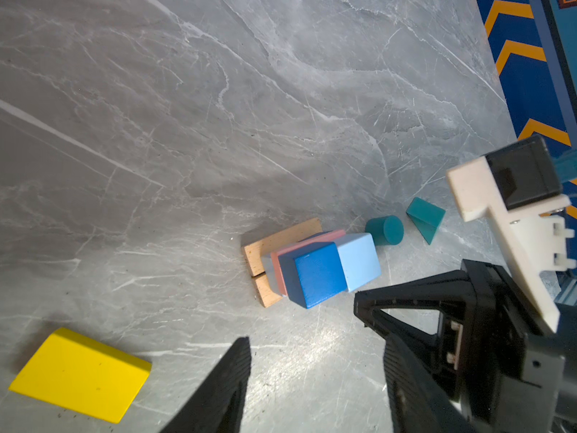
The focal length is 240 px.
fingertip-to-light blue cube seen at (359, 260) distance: 7.4 cm
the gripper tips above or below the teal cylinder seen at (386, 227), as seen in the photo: Below
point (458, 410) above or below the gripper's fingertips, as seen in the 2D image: Below
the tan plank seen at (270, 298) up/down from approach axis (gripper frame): 6.6 cm down
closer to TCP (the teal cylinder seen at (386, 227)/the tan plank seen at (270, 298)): The tan plank
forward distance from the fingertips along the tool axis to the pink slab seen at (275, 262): 7.7 cm
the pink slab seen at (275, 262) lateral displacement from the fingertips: 2.9 cm left
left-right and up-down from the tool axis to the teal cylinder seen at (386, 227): 7.4 cm right, 4.0 cm down
